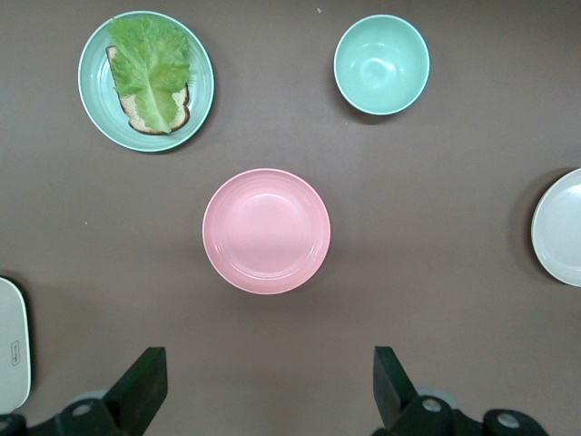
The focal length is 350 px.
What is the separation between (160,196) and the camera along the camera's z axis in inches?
22.32

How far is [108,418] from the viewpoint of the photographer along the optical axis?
0.10 meters

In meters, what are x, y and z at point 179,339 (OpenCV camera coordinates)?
(-0.194, 0.199, 0.595)

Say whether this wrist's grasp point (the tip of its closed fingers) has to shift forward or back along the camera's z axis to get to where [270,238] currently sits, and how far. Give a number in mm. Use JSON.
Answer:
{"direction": "forward", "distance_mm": 409}

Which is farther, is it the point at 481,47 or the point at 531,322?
the point at 531,322

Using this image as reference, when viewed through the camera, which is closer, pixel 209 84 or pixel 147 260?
pixel 209 84

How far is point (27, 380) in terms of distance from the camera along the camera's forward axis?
1.905ft

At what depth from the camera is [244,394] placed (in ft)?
2.00

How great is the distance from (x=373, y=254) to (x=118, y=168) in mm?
436

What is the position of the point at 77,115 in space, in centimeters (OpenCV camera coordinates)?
(-33.9, -16.7, 54.8)

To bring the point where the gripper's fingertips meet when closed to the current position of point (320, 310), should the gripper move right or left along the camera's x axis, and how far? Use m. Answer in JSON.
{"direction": "right", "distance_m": 0.055}

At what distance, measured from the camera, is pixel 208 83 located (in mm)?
531

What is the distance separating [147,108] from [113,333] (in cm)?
37.7

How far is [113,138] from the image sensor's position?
1.737 ft

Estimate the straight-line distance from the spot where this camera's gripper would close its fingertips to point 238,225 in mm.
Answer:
417

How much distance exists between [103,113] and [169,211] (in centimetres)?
17.8

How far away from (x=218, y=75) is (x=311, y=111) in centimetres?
15.5

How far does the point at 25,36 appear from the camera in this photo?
534 millimetres

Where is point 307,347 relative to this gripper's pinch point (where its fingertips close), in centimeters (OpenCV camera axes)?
(3.4, 15.2, 43.5)

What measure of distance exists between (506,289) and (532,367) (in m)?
0.15

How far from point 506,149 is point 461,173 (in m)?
0.08

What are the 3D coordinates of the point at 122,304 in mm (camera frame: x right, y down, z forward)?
(-288, 139, 587)

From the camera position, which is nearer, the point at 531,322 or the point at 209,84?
the point at 209,84

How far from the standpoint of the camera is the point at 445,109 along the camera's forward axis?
0.55 metres

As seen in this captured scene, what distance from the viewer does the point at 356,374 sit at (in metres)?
0.60
